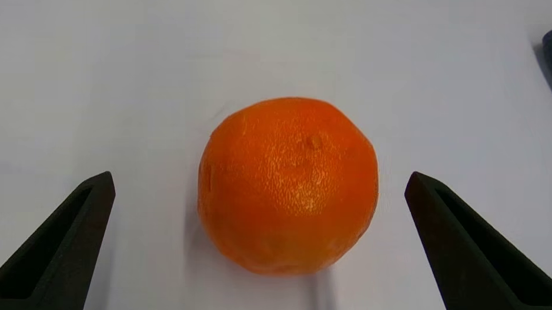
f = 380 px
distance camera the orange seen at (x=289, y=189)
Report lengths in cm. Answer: 13.4 centimeters
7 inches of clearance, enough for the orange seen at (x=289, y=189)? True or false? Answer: true
